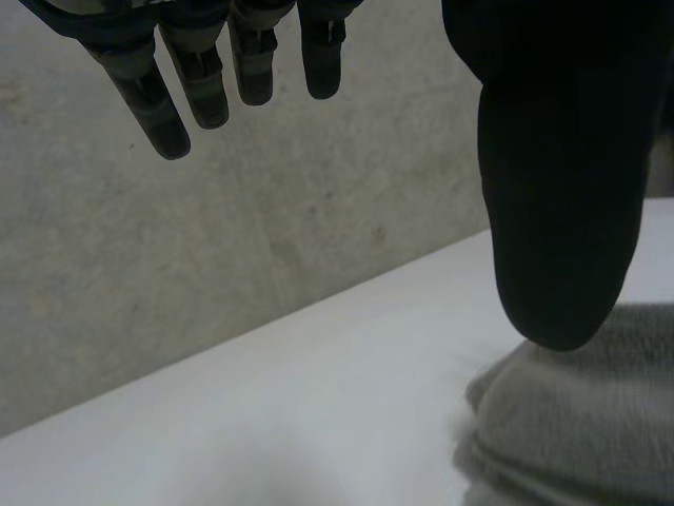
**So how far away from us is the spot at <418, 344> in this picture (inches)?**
About 18 inches.

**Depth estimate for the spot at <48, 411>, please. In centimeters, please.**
The depth is 56 centimeters.

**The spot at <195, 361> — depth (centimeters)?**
I'd say 61 centimeters.

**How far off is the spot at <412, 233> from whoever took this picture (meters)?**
0.79 meters.

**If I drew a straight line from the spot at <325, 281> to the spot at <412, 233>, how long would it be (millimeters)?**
Roughly 199 millimeters in a straight line.

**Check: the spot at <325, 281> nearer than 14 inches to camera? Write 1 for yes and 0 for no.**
0

